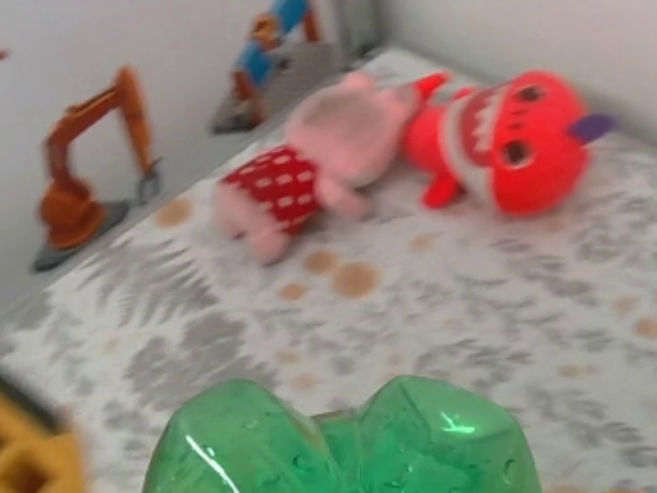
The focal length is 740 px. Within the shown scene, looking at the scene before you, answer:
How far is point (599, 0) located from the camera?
673mm

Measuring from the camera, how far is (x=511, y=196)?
60.4 cm

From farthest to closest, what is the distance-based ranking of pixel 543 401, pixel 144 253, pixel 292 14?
pixel 292 14 > pixel 144 253 > pixel 543 401

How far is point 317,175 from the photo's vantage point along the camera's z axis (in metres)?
0.664

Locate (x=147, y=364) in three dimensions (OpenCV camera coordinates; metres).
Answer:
(-0.151, 0.098, 0.621)

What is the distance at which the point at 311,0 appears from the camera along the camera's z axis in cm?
86.7

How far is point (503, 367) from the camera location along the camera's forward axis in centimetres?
54.9

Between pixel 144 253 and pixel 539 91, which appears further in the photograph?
pixel 144 253

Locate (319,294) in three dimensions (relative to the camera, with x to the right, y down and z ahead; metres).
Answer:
(-0.008, 0.041, 0.635)

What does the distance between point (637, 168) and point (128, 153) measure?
1.673ft

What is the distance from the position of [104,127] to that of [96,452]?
344 mm

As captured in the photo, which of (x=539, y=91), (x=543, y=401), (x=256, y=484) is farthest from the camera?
(x=539, y=91)

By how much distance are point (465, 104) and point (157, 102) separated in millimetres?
338

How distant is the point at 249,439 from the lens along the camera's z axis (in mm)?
82

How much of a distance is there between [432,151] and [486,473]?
0.596 meters

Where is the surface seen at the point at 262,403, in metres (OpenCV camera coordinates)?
(-0.008, 0.018, 0.087)

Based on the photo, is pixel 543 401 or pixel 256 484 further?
pixel 543 401

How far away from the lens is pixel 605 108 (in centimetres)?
74.1

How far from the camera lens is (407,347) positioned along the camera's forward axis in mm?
580

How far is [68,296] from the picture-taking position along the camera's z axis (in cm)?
69.5

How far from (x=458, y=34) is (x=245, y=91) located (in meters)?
0.254

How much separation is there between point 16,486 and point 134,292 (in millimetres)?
538

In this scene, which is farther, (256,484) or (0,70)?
(0,70)
